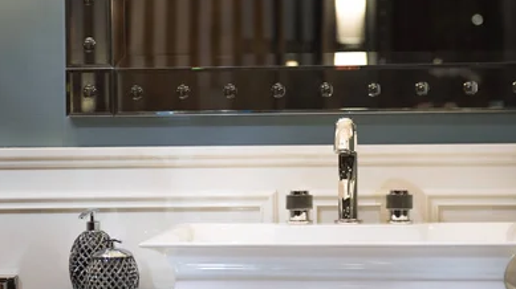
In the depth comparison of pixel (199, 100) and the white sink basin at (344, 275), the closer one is the white sink basin at (344, 275).
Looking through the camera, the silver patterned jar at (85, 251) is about 9.8 feet away.
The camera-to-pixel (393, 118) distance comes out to 10.3 feet.
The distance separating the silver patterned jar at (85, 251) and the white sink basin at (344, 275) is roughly 1.9 feet.
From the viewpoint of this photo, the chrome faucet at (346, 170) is 9.8 feet away.
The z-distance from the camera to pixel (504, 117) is 10.3 feet.
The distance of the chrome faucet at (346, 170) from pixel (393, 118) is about 0.7 feet.
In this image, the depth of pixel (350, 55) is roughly 10.3 feet.
